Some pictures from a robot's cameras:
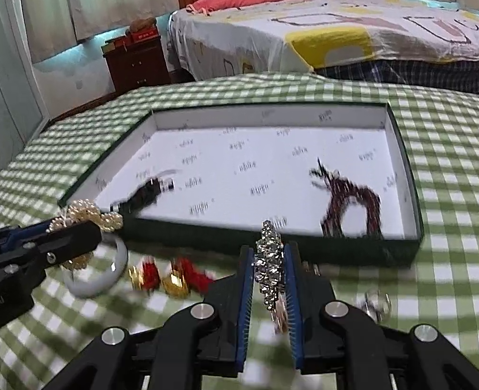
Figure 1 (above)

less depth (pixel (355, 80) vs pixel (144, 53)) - pixel (355, 80)
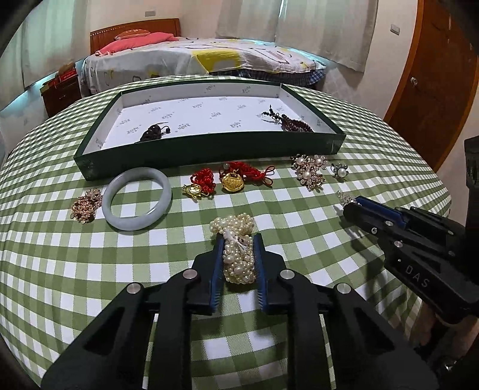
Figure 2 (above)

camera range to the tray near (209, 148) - 17.7 cm
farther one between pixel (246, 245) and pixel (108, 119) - pixel (108, 119)
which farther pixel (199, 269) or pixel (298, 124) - pixel (298, 124)
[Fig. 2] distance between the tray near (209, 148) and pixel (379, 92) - 179.2 cm
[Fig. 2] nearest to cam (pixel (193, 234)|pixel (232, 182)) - pixel (193, 234)
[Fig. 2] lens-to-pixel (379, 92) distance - 109.6 cm
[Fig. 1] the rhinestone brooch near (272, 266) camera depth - 11.4 cm
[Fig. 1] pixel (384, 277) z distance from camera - 17.9 cm
